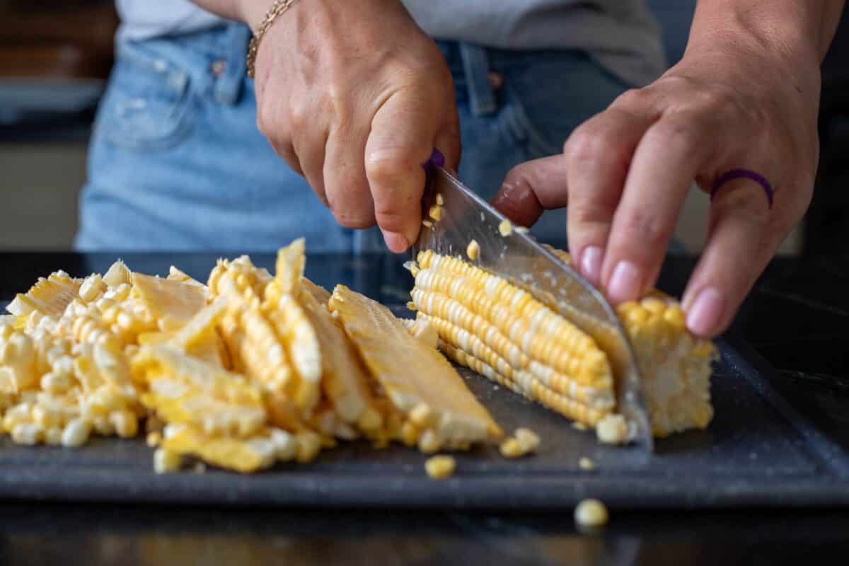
depth of the corn cob near [564, 348]
Answer in a sentence.
The depth of the corn cob near [564, 348] is 22.2in.
ok so the knife near [535, 281] and the blue denim jeans near [250, 189], which one is further away from the camera in this shot
Answer in a sentence.
Out of the knife near [535, 281] and the blue denim jeans near [250, 189], the one further from the camera is the blue denim jeans.
Could you check which is nearer to the camera, pixel [331, 9] or pixel [226, 140]? Answer in a sentence.
Comparing pixel [331, 9] and pixel [226, 140], the smaller distance from the camera belongs to pixel [331, 9].
Q: distance between the belt loop near [233, 64] and pixel [232, 391]? Answer in a sentence.
distance from the belt loop near [233, 64] to pixel [232, 391] is roughly 14.7in
What's the depth to the purple ring near [743, 175]? Answer in a sentence.
Measured from the camera, the purple ring near [743, 175] is 22.9in away.
What's the depth of the belt loop near [233, 64] in this frame? Answer in a sentence.
The range from the camera to the belt loop near [233, 64] is 33.9in.
Camera-to-pixel [172, 141] range? Answer in a sentence.
From the viewpoint of this photo, pixel [172, 141] is 35.2in away.
